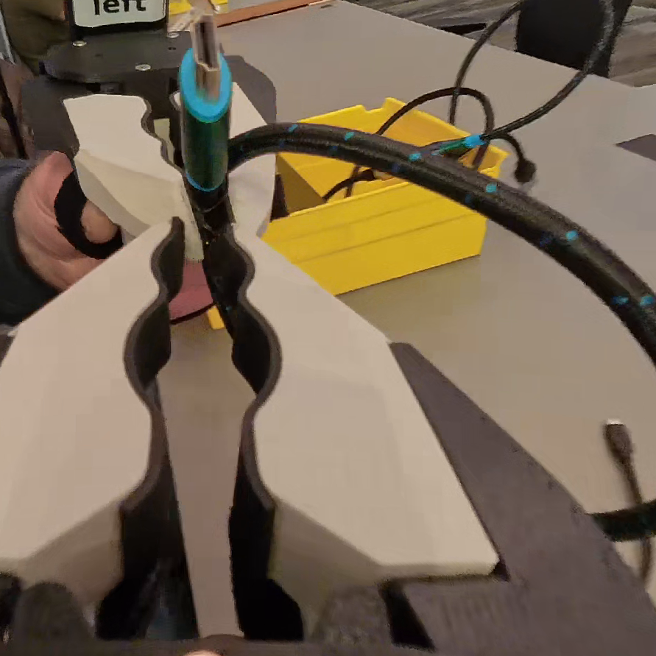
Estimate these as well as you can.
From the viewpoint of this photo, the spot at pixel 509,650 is 6.4 centimeters away.
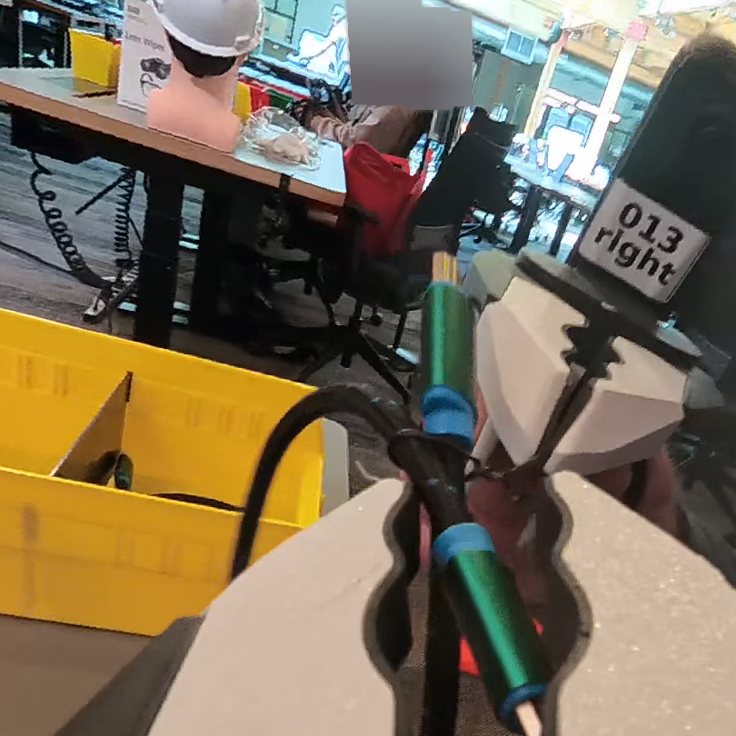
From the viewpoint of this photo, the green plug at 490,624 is 10.2 centimeters away.
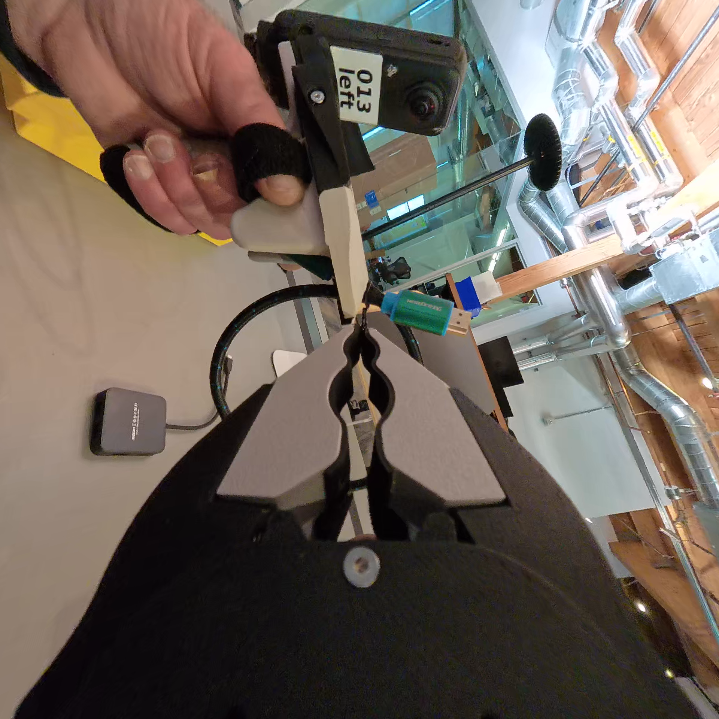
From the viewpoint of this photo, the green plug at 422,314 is 14.3 centimeters away.
